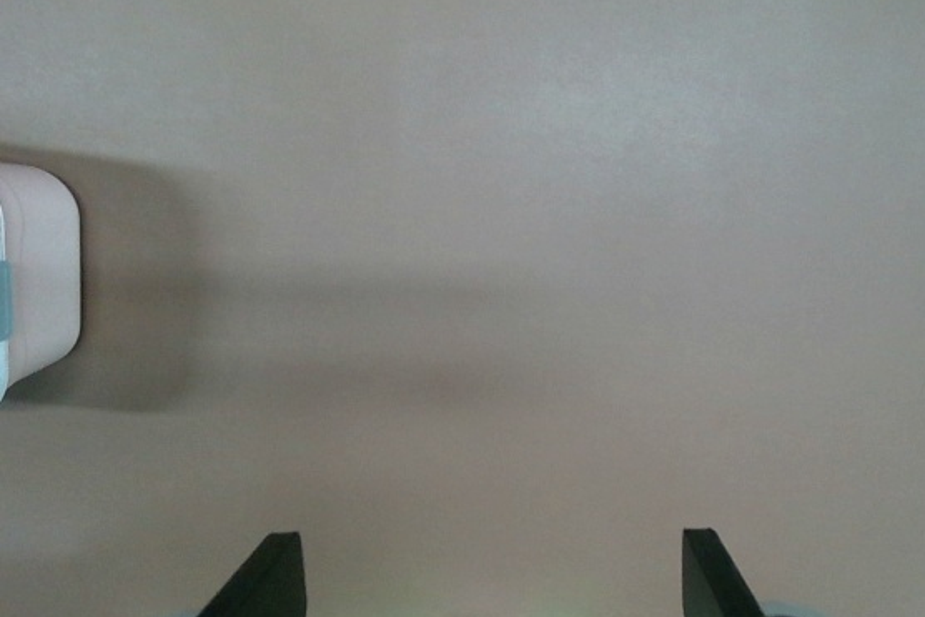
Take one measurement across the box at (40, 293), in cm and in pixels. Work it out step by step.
True span: about 17.8 cm
Edge pixels: (40, 170), (40, 368)
Span in pixels = 368 - 170 = 198 px
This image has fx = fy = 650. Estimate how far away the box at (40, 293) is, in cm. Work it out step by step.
Depth = focal length * true span / span in pixels = 650 * 17.8 / 198 = 58.4 cm
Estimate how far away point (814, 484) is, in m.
0.691
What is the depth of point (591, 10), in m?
0.597
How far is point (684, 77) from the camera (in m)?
0.609
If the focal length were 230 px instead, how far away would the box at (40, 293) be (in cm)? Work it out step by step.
Depth = focal length * true span / span in pixels = 230 * 17.8 / 198 = 20.7 cm
